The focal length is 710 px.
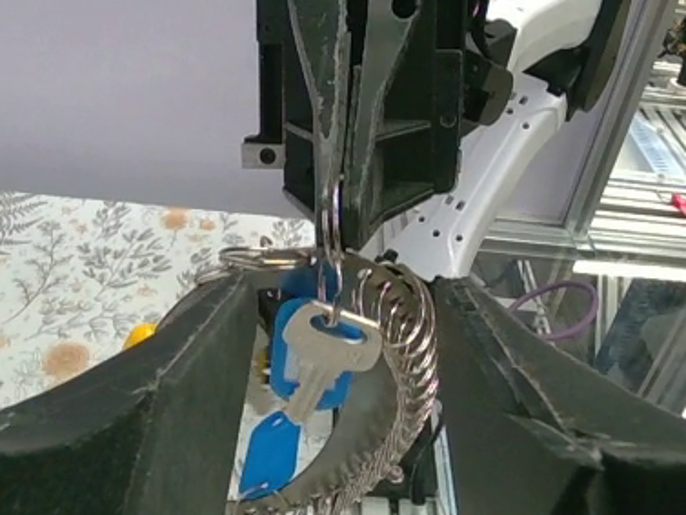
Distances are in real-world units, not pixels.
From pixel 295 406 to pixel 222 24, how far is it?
0.654 metres

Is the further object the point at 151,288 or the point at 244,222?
the point at 244,222

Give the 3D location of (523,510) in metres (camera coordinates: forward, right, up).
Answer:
(0.077, 0.019, -0.027)

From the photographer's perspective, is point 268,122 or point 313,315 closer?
point 313,315

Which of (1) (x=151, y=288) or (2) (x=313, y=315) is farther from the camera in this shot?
(1) (x=151, y=288)

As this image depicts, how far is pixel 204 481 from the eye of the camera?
4.09 inches

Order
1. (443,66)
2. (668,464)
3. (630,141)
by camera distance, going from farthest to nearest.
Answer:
(630,141) → (443,66) → (668,464)

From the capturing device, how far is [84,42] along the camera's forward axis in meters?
0.766

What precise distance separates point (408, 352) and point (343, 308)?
20 mm

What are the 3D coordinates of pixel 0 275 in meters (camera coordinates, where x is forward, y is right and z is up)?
(0.721, -0.345, -0.018)

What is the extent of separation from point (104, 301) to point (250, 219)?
20.3 centimetres

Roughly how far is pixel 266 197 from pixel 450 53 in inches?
26.15

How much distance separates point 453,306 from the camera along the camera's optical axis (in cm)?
12.7

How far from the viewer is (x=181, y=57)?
776 millimetres

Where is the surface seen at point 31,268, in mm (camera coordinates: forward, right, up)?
(733, -319, -10)

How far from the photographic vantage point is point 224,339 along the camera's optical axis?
11.5cm

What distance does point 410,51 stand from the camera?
22.9 cm

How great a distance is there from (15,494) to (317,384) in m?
0.127

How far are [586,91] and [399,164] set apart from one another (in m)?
0.387

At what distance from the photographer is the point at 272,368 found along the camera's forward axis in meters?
0.172

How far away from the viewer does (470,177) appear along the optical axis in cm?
55.7

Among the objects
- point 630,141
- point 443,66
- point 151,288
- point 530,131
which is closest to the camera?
point 443,66

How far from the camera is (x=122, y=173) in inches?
34.28
